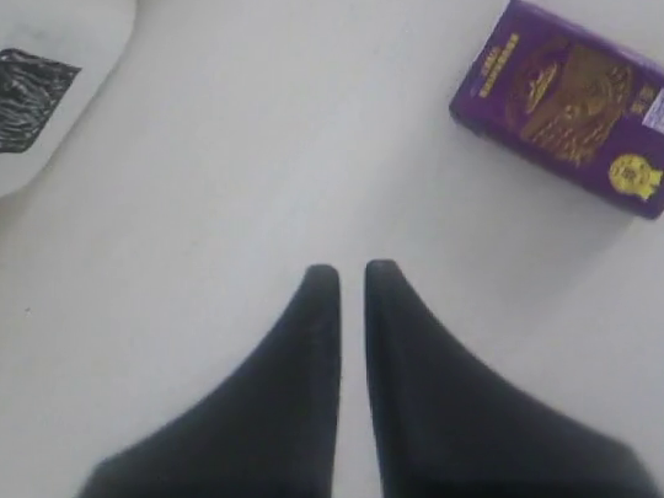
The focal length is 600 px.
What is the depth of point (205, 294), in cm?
29.4
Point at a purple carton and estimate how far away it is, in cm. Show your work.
Pixel: (585, 107)
Opposite edges: (556, 173), (619, 46)
Size in pixels = sqrt((619 - 556)**2 + (173 - 46)**2) = 142 px
Real size ~ 4.8 cm
Distance = focal length * real size / size in pixels = 600 * 4.8 / 142 = 20.3 cm
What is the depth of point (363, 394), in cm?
27.3
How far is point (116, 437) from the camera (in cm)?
30.3
